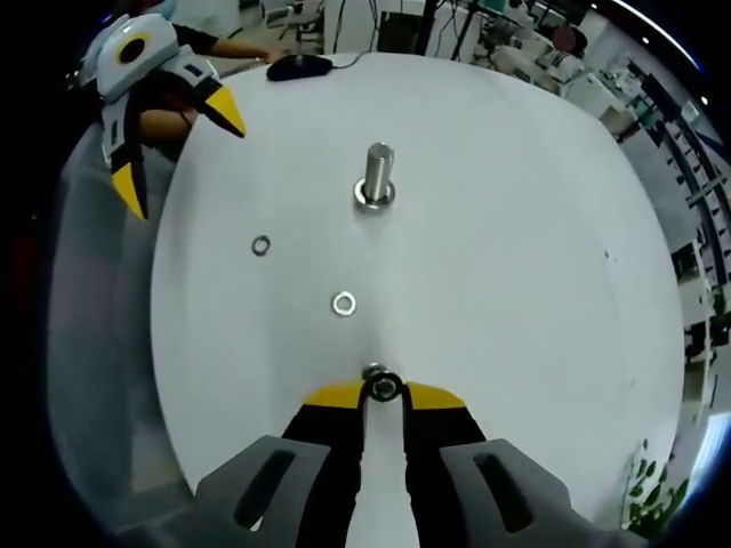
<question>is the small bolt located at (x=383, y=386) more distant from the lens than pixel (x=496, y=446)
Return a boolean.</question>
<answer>True</answer>
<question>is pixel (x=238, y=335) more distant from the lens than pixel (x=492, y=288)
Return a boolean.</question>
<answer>False</answer>
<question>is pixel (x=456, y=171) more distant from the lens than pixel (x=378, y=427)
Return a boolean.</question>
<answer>True</answer>
